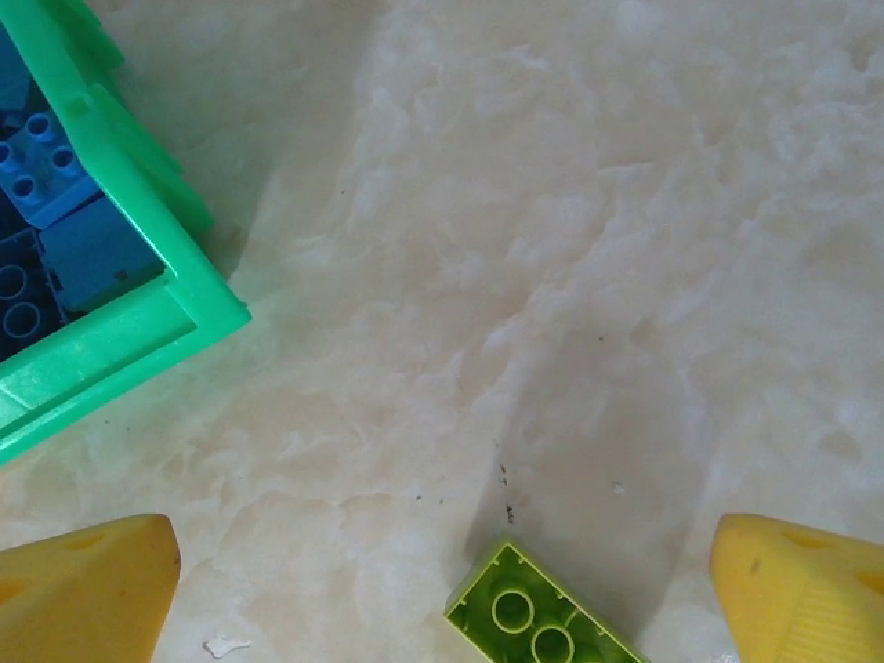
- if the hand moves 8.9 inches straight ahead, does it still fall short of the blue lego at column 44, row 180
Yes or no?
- no
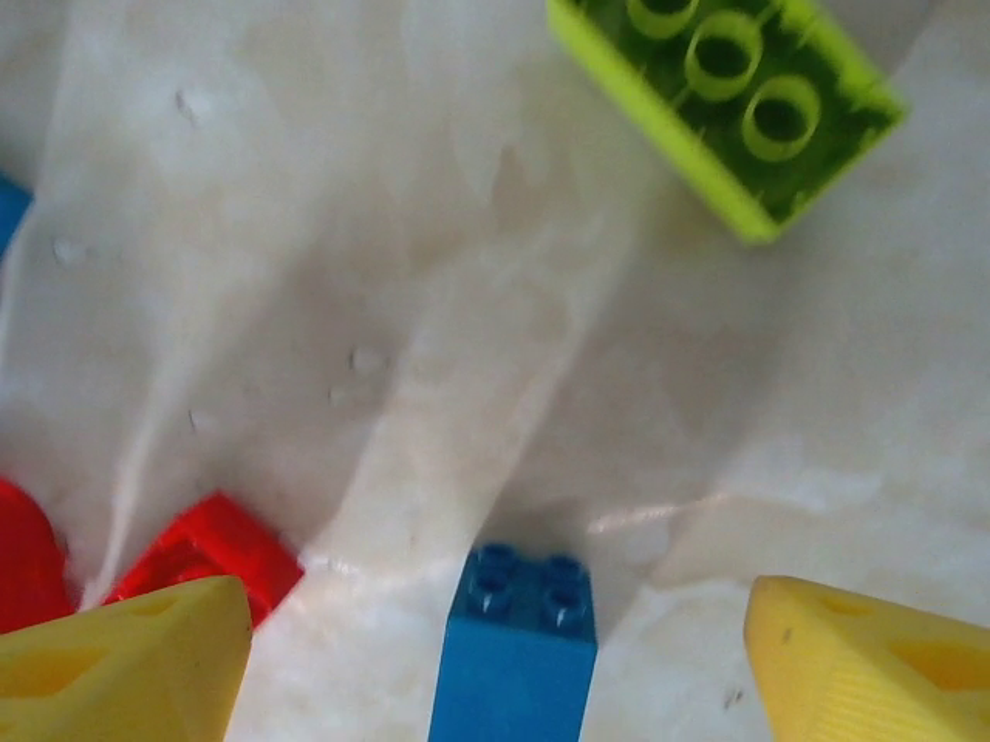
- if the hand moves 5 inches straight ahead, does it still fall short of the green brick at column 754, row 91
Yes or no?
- no
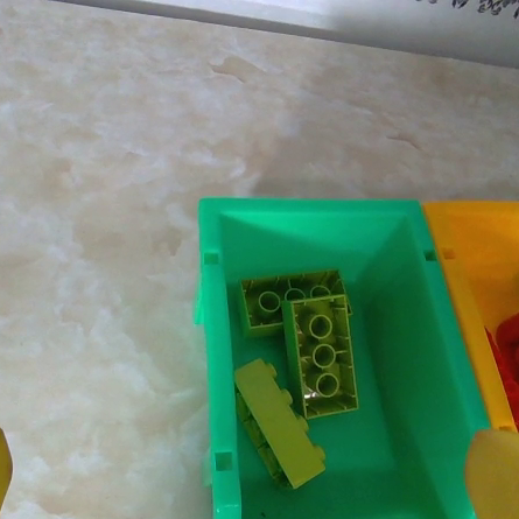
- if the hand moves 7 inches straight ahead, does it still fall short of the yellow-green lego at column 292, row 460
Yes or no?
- no
